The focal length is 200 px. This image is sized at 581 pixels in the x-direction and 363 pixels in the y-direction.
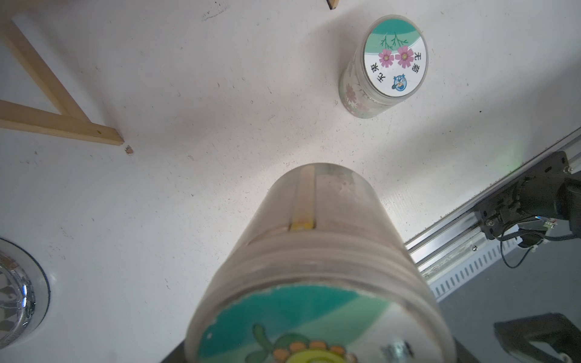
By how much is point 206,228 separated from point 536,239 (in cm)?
56.0

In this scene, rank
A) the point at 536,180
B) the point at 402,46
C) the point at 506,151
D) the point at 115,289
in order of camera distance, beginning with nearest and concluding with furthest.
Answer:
the point at 402,46 < the point at 115,289 < the point at 536,180 < the point at 506,151

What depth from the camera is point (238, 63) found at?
272mm

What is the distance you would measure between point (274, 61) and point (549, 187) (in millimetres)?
441

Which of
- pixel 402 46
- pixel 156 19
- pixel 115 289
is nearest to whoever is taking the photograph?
pixel 402 46

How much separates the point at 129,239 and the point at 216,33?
283 millimetres

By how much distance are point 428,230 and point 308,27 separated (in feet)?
1.159

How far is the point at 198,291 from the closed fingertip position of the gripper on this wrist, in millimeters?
281

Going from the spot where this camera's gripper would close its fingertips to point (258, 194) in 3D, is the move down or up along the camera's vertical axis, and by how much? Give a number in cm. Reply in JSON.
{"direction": "up", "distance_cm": 5.1}

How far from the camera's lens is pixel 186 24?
25.7cm

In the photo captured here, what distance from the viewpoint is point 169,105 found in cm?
26.5

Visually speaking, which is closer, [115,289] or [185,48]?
[185,48]

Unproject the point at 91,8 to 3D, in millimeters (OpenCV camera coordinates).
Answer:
(-255, -206, 241)

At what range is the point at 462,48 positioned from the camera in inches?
12.75

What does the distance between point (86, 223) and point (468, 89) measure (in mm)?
594

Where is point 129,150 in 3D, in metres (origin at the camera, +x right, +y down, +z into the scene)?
(-0.233, -0.055, 0.263)

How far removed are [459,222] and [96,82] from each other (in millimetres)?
566

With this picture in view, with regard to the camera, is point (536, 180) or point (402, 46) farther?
point (536, 180)

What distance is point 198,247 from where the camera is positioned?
29.5 cm

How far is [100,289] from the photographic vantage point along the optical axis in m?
0.282

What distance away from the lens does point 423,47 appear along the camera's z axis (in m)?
0.225

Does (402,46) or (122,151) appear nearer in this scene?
(402,46)

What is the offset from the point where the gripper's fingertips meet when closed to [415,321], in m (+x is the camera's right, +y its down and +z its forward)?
(0.028, -0.020, -0.042)

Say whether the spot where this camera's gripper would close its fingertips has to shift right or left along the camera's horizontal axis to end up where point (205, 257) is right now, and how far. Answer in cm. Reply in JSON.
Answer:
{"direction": "left", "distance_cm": 15.3}

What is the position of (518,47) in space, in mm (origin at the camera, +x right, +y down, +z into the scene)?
(348, -233, 340)

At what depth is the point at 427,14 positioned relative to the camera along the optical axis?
0.308 metres

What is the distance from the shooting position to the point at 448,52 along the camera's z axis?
320 millimetres
